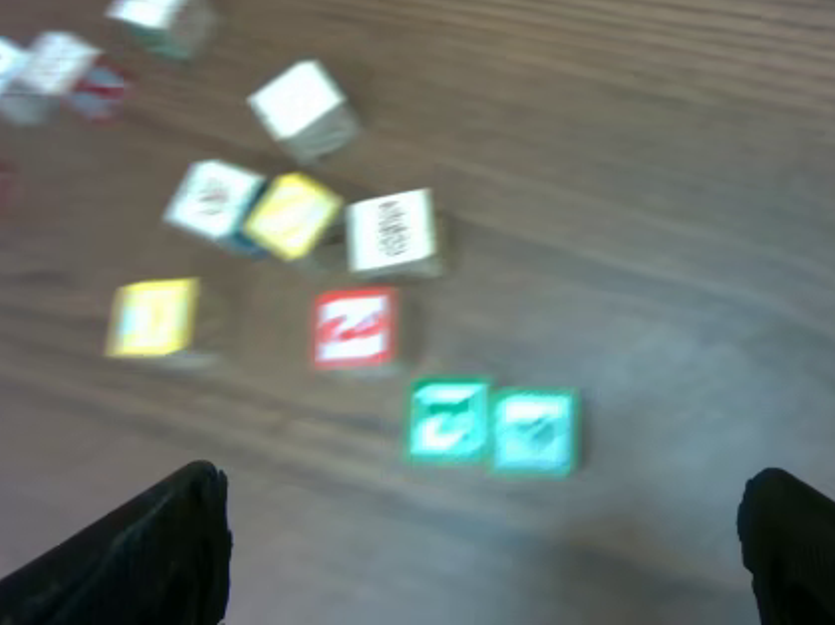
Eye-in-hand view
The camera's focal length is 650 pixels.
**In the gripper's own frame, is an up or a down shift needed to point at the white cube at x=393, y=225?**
down

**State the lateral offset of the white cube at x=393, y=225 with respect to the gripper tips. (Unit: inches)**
left by 1.7in

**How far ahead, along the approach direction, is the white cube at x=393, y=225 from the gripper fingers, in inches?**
roughly 6.7in

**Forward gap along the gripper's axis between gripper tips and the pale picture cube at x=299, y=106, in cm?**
roughly 21.6cm

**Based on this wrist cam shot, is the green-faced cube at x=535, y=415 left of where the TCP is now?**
no

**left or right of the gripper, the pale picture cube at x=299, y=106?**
left

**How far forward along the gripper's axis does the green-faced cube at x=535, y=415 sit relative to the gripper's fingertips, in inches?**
roughly 4.4in

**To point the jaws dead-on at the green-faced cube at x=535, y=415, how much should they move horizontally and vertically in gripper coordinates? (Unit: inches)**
right by 0.4in; down by 2.8in

